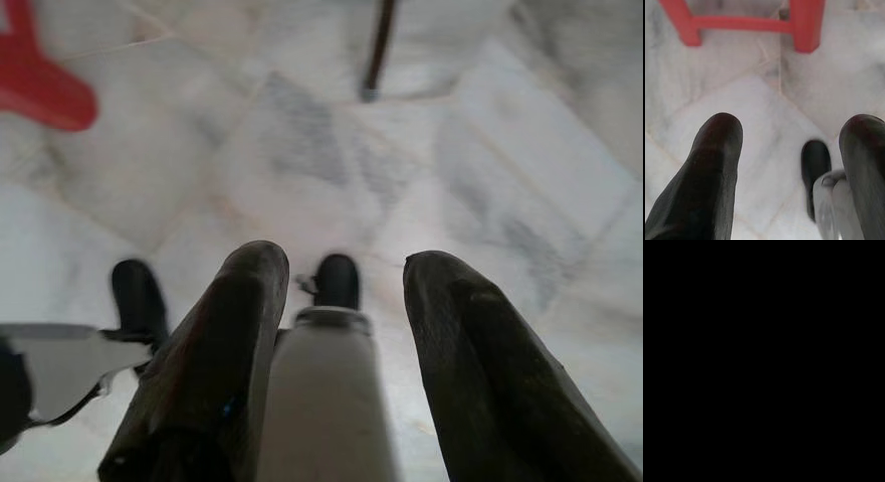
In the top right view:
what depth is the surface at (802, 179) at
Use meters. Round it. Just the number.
0.66
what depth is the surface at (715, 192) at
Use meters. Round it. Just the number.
0.06
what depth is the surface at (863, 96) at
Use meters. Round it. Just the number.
0.66
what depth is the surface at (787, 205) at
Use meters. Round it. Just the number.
0.65
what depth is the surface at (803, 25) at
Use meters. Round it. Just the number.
0.53
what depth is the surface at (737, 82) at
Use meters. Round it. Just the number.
0.68
